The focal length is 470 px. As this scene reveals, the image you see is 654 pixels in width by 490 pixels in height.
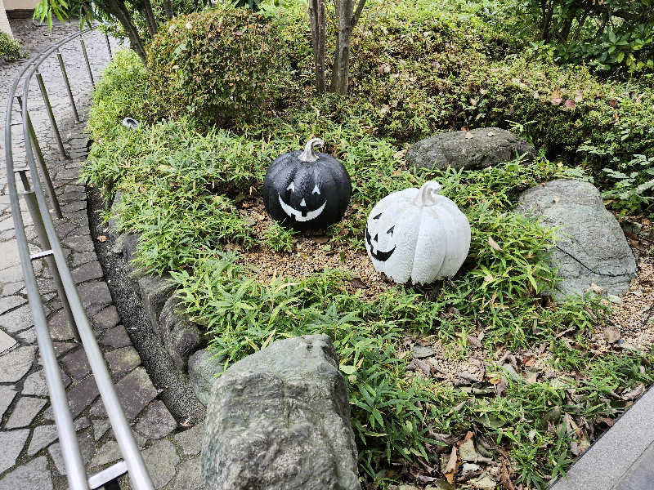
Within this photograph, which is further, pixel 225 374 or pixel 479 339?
pixel 479 339

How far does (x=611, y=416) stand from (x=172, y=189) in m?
3.70

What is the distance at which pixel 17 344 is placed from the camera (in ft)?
11.4

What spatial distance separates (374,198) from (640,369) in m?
2.41

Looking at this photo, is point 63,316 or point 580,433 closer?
point 580,433

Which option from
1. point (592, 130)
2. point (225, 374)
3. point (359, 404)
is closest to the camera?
point (225, 374)

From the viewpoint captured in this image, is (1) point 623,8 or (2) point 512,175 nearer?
(2) point 512,175

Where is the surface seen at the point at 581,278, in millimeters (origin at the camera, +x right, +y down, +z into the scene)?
(1926, 257, 3535)

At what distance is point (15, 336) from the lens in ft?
11.6

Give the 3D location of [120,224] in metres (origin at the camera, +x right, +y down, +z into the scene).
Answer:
(-1.75, -0.17, 3.97)

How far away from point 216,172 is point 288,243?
3.39 ft

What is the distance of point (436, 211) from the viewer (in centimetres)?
323

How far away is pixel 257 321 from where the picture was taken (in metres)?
2.97

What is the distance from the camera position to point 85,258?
14.3ft

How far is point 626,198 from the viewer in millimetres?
4129

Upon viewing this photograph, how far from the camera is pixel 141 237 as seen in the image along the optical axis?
3.64m

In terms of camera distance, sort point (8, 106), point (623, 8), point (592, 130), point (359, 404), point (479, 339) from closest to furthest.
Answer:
1. point (359, 404)
2. point (479, 339)
3. point (8, 106)
4. point (592, 130)
5. point (623, 8)

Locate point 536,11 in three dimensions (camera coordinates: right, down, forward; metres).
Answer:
(2.89, -3.21, 6.44)

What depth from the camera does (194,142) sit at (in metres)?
4.85

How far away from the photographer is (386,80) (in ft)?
19.5

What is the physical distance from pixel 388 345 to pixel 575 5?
565 centimetres

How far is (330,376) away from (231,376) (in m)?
0.42

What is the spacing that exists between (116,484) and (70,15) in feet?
24.3
